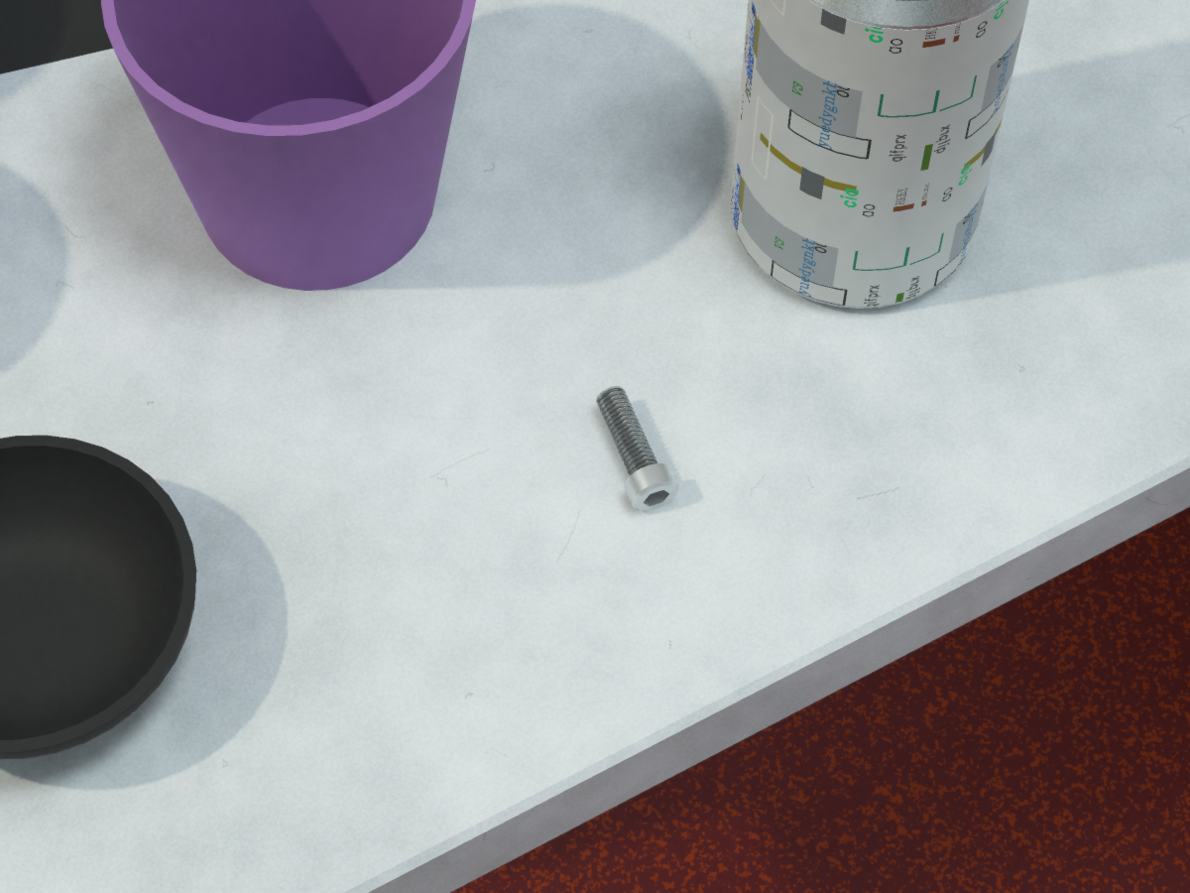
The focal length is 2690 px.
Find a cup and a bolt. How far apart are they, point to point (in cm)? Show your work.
Cup: pixel (300, 72), depth ≈ 72.5 cm
Bolt: pixel (636, 452), depth ≈ 67.1 cm
Gap in the image plane ≈ 13.6 cm
Depth gap = 72.5 − 67.1 = 5.4 cm
Distance = √(gap in the image plane² + depth gap²) = √(13.6² + 5.4²) = 14.6 cm
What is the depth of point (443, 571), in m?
0.664
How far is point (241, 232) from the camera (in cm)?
68.1
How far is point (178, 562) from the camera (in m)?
0.641
